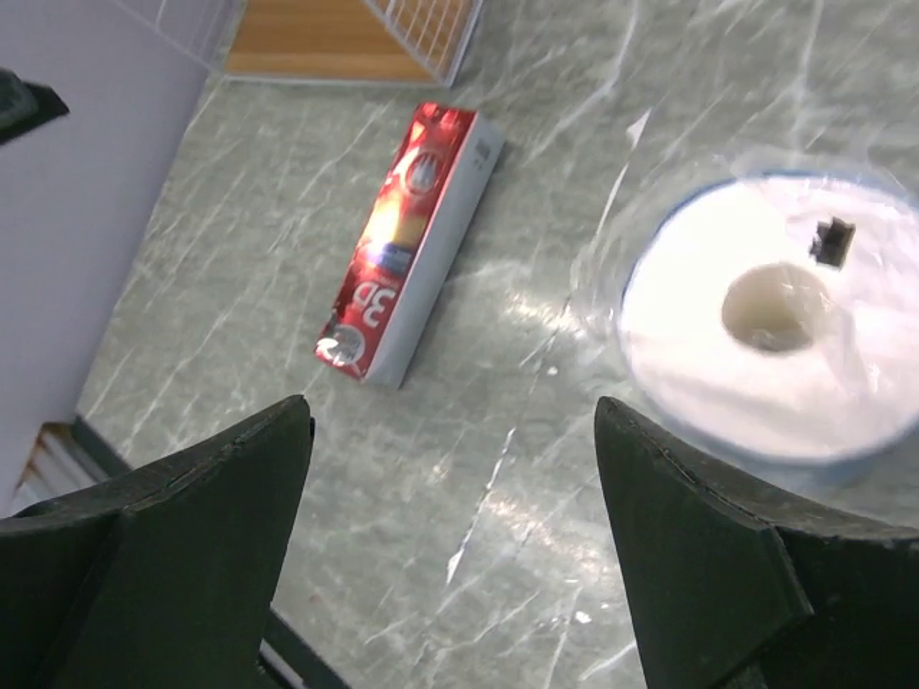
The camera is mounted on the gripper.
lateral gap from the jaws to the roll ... Right 113 millimetres.
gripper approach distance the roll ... 54 millimetres.
